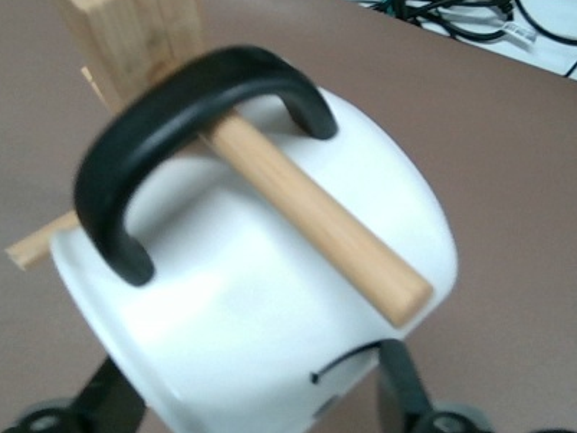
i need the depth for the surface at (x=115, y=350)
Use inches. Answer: 5.0 inches
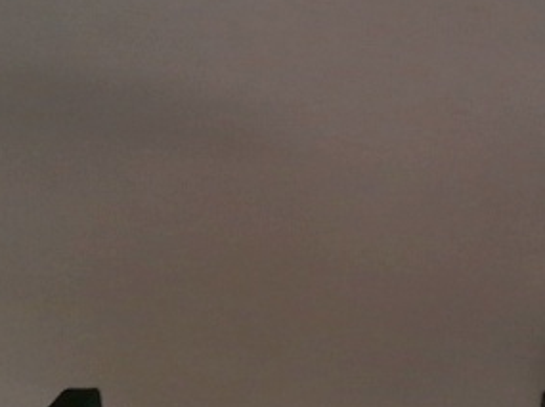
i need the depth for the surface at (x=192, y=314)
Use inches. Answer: 19.8 inches
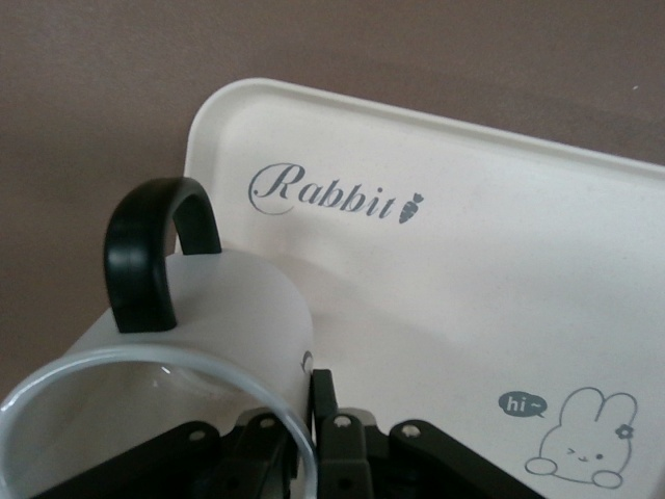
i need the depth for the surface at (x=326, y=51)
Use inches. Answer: 7.5 inches
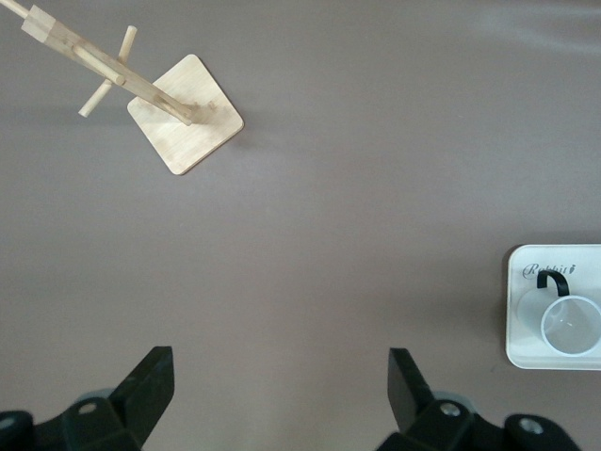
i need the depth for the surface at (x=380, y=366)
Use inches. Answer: 26.2 inches
